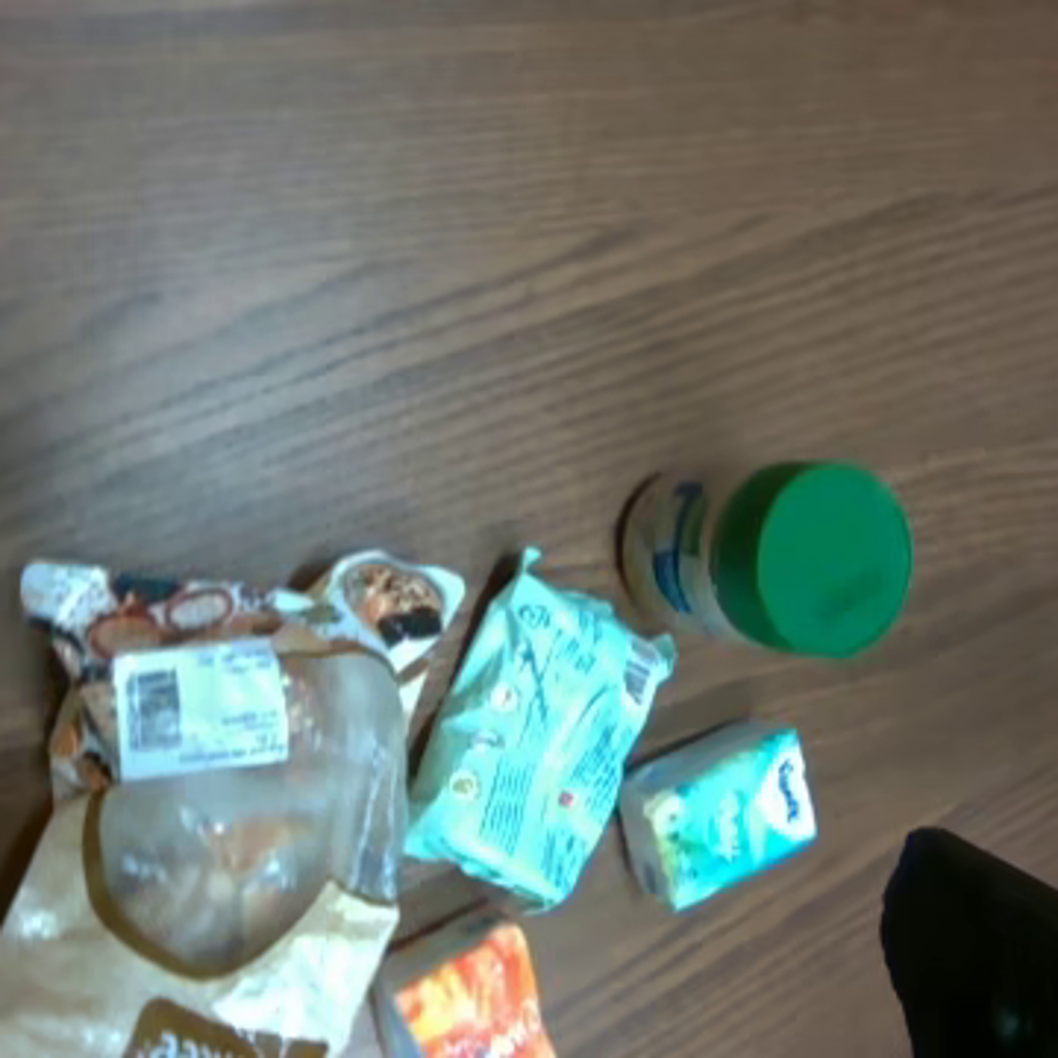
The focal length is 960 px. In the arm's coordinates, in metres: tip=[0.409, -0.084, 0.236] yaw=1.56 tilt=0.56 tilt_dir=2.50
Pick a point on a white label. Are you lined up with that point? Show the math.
White label: pixel (201, 703)
Where the gripper would land: (186, 636)
Offset right in the image ~ 0.004 m
Offset up in the image ~ -0.019 m
Image right, in the arm's axes = (cos(yaw), sin(yaw)) = (cos(1.56), sin(1.56)) = (0.011, 1.000)
Image up, in the arm's axes = (-sin(yaw), cos(yaw)) = (-1.000, 0.011)
Move = offset right * image right + offset up * image up = 0.004 * (0.011, 1.000) + (-0.019) * (-1.000, 0.011) = (0.019, 0.004) m
New position = tip + move = (0.409, -0.084) + (0.019, 0.004) = (0.428, -0.080) m
Distance to move = sqrt(0.019**2 + 0.004**2) = 0.019 m
Lined up (within 0.02 m)? 0.019 < 0.02, so yes
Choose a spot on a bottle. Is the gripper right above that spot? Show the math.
Bottle: pixel (762, 556)
Where the gripper would land: (186, 636)
Offset right in the image ~ 0.176 m
Offset up in the image ~ 0.024 m
Image right, in the arm's axes = (cos(yaw), sin(yaw)) = (cos(1.56), sin(1.56)) = (0.011, 1.000)
Image up, in the arm's axes = (-sin(yaw), cos(yaw)) = (-1.000, 0.011)
Move = offset right * image right + offset up * image up = 0.176 * (0.011, 1.000) + 0.024 * (-1.000, 0.011) = (-0.022, 0.176) m
New position = tip + move = (0.409, -0.084) + (-0.022, 0.176) = (0.387, 0.092) m
Distance to move = sqrt((-0.022)**2 + 0.176**2) = 0.177 m
Lined up (within 0.02 m)? 0.177 >= 0.02, so no
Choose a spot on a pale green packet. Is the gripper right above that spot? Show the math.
Pale green packet: pixel (559, 677)
Where the gripper would land: (186, 636)
Offset right in the image ~ 0.136 m
Offset up in the image ~ -0.022 m
Image right, in the arm's axes = (cos(yaw), sin(yaw)) = (cos(1.56), sin(1.56)) = (0.011, 1.000)
Image up, in the arm's axes = (-sin(yaw), cos(yaw)) = (-1.000, 0.011)
Move = offset right * image right + offset up * image up = 0.136 * (0.011, 1.000) + (-0.022) * (-1.000, 0.011) = (0.023, 0.136) m
New position = tip + move = (0.409, -0.084) + (0.023, 0.136) = (0.432, 0.052) m
Distance to move = sqrt(0.023**2 + 0.136**2) = 0.138 m
Lined up (within 0.02 m)? 0.138 >= 0.02, so no
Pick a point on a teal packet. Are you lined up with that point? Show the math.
Teal packet: pixel (718, 797)
Where the gripper would land: (186, 636)
Offset right in the image ~ 0.206 m
Offset up in the image ~ -0.073 m
Image right, in the arm's axes = (cos(yaw), sin(yaw)) = (cos(1.56), sin(1.56)) = (0.011, 1.000)
Image up, in the arm's axes = (-sin(yaw), cos(yaw)) = (-1.000, 0.011)
Move = offset right * image right + offset up * image up = 0.206 * (0.011, 1.000) + (-0.073) * (-1.000, 0.011) = (0.075, 0.205) m
New position = tip + move = (0.409, -0.084) + (0.075, 0.205) = (0.484, 0.121) m
Distance to move = sqrt(0.075**2 + 0.205**2) = 0.218 m
Lined up (within 0.02 m)? 0.218 >= 0.02, so no
